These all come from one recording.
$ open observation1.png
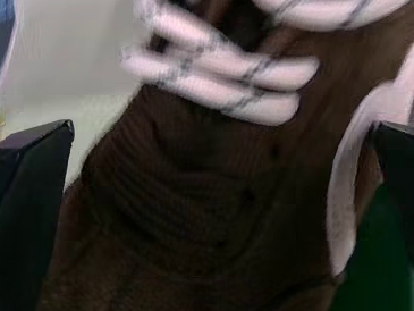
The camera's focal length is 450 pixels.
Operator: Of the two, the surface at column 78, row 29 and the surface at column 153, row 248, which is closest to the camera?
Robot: the surface at column 153, row 248
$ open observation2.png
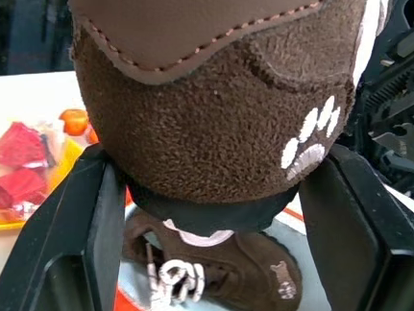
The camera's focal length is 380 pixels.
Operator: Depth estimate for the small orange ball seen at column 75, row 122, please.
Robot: 51.7 centimeters
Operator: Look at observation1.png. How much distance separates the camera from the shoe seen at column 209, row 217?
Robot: 10.1 centimeters
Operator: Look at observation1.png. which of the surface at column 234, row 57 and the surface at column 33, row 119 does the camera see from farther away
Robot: the surface at column 33, row 119
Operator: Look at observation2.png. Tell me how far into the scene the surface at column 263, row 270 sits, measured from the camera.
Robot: 31.7 centimeters
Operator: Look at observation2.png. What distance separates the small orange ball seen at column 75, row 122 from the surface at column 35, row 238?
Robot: 48.2 centimeters
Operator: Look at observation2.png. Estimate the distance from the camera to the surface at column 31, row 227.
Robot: 6.7 centimeters
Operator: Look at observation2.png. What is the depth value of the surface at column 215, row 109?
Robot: 6.2 centimeters
